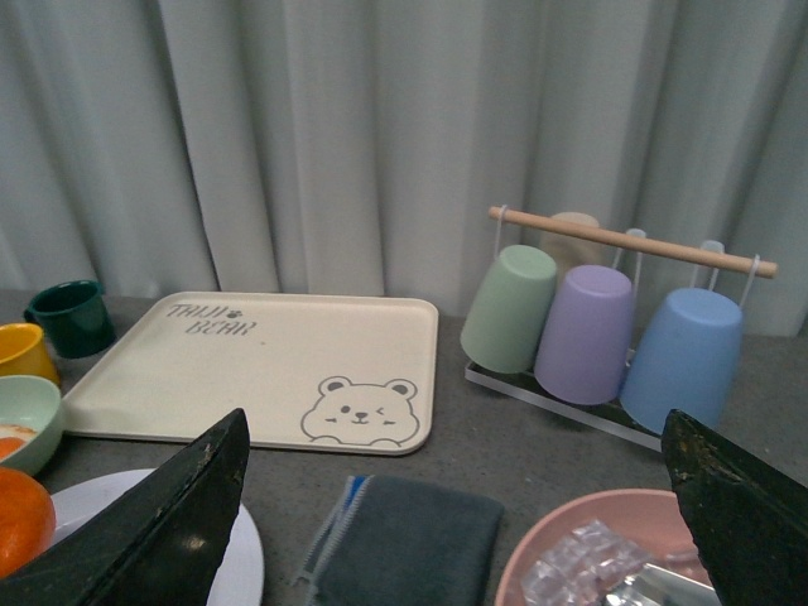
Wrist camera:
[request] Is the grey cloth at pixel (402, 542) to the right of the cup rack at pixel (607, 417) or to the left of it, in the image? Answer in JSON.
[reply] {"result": "left"}
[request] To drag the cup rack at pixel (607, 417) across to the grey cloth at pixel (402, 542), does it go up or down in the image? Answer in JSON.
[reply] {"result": "down"}
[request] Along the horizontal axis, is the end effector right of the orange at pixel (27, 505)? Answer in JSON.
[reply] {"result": true}
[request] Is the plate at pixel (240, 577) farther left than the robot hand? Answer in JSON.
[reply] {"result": true}
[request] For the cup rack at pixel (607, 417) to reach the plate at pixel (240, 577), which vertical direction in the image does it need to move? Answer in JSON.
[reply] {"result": "down"}
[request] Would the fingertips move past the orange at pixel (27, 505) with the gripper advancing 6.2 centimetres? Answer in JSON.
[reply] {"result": false}
